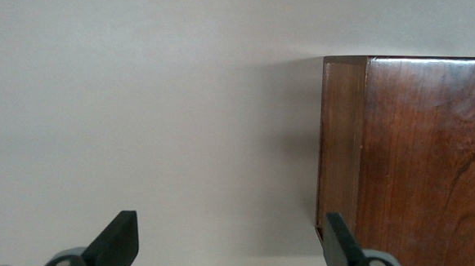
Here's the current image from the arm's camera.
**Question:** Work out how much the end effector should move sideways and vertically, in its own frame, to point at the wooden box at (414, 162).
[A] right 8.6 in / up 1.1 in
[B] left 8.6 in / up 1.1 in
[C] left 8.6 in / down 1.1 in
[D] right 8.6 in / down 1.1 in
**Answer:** D

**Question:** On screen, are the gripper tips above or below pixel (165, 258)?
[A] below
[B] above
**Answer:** B

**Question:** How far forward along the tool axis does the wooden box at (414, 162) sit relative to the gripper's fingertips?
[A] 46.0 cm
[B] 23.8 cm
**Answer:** B

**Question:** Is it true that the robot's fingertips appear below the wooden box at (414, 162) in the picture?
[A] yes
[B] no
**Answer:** A

